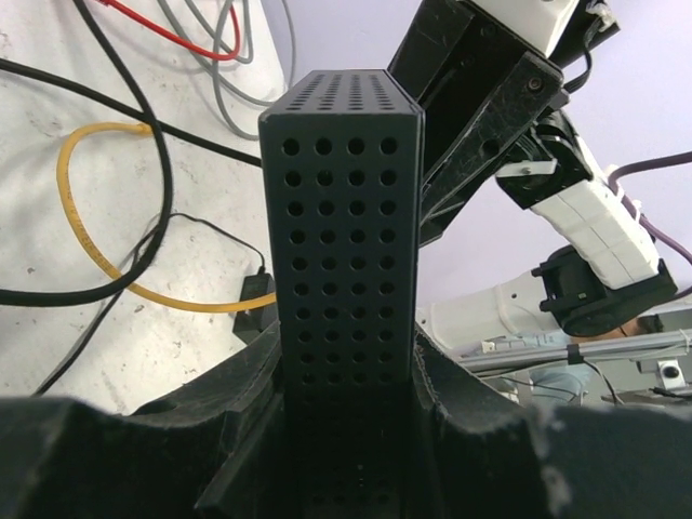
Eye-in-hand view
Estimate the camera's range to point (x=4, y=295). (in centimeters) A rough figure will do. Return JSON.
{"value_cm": 28}
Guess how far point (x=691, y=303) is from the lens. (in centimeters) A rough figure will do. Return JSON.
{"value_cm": 93}
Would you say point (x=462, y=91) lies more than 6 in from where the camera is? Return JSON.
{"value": true}
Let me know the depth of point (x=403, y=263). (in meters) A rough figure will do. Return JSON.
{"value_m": 0.08}
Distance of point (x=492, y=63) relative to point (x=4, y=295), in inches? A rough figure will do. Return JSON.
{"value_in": 12}
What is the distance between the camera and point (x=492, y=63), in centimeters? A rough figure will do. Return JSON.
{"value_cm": 21}
